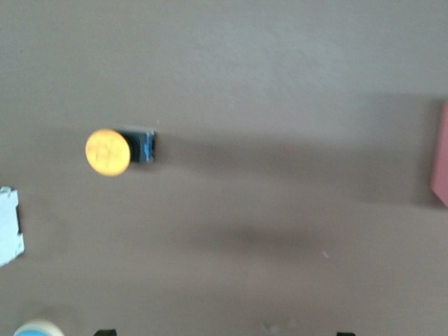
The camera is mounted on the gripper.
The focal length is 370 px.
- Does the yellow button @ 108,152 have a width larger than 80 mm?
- no
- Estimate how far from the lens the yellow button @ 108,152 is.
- About 31.4 cm.
